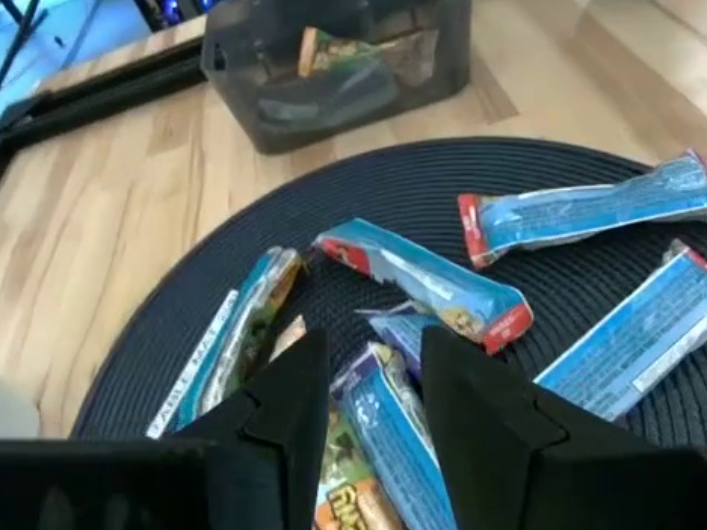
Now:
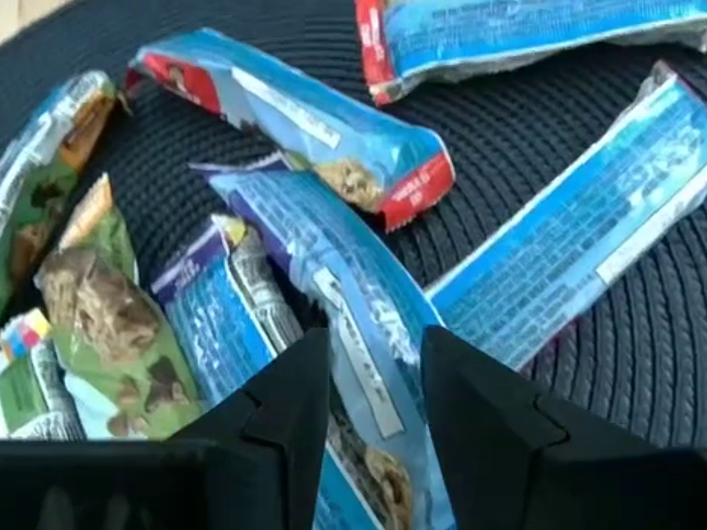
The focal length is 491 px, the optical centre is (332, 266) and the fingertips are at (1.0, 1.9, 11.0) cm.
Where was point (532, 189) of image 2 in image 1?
[591, 325]
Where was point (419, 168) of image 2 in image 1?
[507, 313]
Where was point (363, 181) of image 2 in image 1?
[469, 322]
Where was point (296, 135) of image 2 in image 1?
[424, 291]
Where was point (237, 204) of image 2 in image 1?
[388, 336]
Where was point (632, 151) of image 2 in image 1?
[653, 302]
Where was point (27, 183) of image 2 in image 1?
[252, 320]
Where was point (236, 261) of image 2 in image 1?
[388, 373]
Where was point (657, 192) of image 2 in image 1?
[674, 330]
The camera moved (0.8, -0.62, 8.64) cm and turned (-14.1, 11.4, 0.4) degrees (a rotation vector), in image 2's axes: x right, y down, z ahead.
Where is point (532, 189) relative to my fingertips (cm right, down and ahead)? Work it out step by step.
Match in image 1: (591, 325)
Lens distortion: small
Without the rotation = (591, 325) rotated by (14.1, -11.4, -0.4) degrees = (477, 202)
Shift in x = 477 − 532 = -55 px
Pixels from centre = 477 − 332 = 145 px
Depth = (focal length × move right − pixels from centre × move ahead) ÷ shift = (491 × 0.8 − 145 × 8.64) ÷ (-55) = (392.8 − 1252.8) ÷ (-55) = -860 ÷ (-55) = 15.6 cm
Right of the camera = (x − centre x) × depth ÷ focal length = (532 − 332) × 15.6 ÷ 491 = 6.4 cm
Down from the camera = (y − centre y) × depth ÷ focal length = (189 − 266) × 15.6 ÷ 491 = -2.4 cm
Offset = (right, down, depth) − fingertips = (6.4, -2.4, 15.6) − (1.0, 1.9, 11.0) = (5.4, -4.3, 4.6) cm
Between the fingers? no
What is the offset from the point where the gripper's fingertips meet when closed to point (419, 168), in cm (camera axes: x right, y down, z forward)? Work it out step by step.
Match in image 1: (507, 313)
Lens distortion: small
Without the rotation = (507, 313) rotated by (14.1, -11.4, -0.4) degrees = (403, 191)
Shift in y = 191 − 168 = 23 px
Pixels from centre = 191 − 266 = -75 px
Depth = (focal length × move down − pixels from centre × move ahead) ÷ shift = (491 × (-0.62) − (-75) × 8.64) ÷ 23 = (-304.42 − (-648)) ÷ 23 = 343.58 ÷ 23 = 14.9 cm
Right of the camera = (x − centre x) × depth ÷ focal length = (419 − 332) × 14.9 ÷ 491 = 2.6 cm
Down from the camera = (y − centre y) × depth ÷ focal length = (168 − 266) × 14.9 ÷ 491 = -3.0 cm
Offset = (right, down, depth) − fingertips = (2.6, -3.0, 14.9) − (1.0, 1.9, 11.0) = (1.6, -4.9, 3.9) cm
Between the fingers? no
